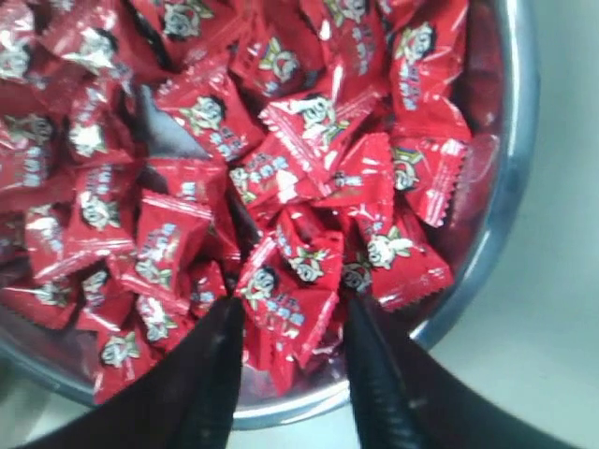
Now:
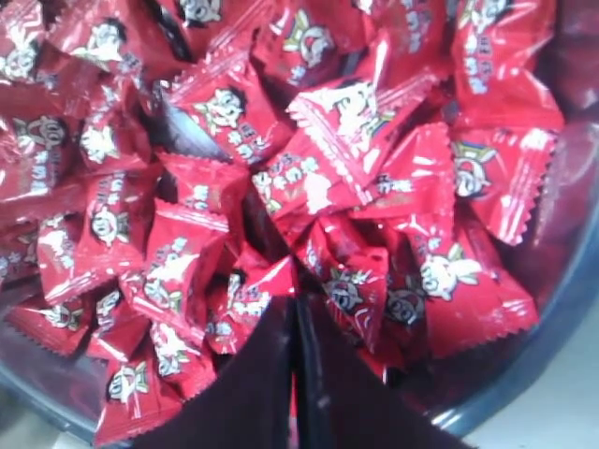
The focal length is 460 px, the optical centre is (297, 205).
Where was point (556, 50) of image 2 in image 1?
[465, 81]
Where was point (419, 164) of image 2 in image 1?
[367, 164]
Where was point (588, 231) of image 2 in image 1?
[487, 216]
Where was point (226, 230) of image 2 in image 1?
[209, 217]
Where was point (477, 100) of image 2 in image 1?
[409, 115]
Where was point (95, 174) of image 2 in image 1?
[84, 167]
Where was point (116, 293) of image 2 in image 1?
[102, 272]
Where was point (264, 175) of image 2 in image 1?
[240, 170]
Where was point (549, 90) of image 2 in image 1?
[460, 111]
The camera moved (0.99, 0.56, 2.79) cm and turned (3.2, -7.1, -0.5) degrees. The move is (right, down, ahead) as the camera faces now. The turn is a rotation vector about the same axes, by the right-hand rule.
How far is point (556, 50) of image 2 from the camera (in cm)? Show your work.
Match in image 1: (465, 81)
Lens distortion: small
With the camera's turn undone = (465, 81) rotated by (-3.2, 7.1, 0.5) degrees = (531, 104)
Disparity in y = 104 − 50 = 54 px
Pixels from centre = 104 − 205 = -101 px
Depth = (focal length × move down − pixels from centre × move ahead) / disparity = (460 × 0.56 − (-101) × 2.79) / 54 = (257.6 − (-281.79)) / 54 = 539.39 / 54 = 10.0 cm
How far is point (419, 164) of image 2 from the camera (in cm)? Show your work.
Match in image 1: (367, 164)
Lens distortion: small
With the camera's turn undone = (367, 164) rotated by (-3.2, 7.1, 0.5) degrees = (427, 190)
Disparity in y = 190 − 164 = 26 px
Pixels from centre = 190 − 205 = -15 px
Depth = (focal length × move down − pixels from centre × move ahead) / disparity = (460 × 0.56 − (-15) × 2.79) / 26 = (257.6 − (-41.85)) / 26 = 299.45 / 26 = 11.5 cm
